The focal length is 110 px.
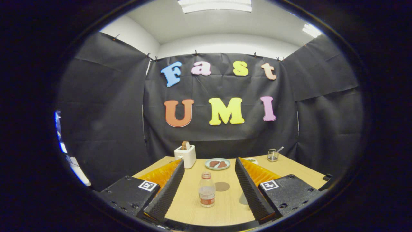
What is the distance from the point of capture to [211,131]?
99.4cm

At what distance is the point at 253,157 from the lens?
2.744 feet

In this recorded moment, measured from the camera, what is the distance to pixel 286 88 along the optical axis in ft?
3.33

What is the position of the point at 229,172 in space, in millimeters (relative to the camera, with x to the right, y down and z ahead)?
(140, 405, 620)

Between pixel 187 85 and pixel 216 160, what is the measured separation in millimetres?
899

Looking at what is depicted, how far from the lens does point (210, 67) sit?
42.78 inches

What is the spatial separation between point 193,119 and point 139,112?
0.60 meters

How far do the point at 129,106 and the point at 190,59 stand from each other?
95.5 cm

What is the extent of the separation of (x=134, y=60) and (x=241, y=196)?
5.381 ft

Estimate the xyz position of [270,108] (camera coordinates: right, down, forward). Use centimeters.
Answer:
(67.5, -14.1, 100.4)

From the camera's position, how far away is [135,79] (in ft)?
2.86

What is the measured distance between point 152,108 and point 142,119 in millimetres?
180

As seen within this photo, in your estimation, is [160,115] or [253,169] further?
[160,115]

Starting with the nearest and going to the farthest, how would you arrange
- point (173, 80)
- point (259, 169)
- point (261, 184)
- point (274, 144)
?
point (261, 184) → point (259, 169) → point (274, 144) → point (173, 80)

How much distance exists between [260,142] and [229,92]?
677 millimetres

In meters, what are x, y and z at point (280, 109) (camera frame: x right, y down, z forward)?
(0.819, -0.144, 1.008)

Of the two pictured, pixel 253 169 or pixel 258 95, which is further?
pixel 258 95

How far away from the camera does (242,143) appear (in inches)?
38.38

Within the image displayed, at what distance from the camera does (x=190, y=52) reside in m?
1.15

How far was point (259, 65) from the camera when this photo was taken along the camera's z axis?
1.07 meters

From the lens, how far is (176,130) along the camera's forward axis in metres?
1.00

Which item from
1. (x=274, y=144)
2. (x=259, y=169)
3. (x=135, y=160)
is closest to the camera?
(x=259, y=169)

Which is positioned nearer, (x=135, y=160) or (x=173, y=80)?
(x=135, y=160)
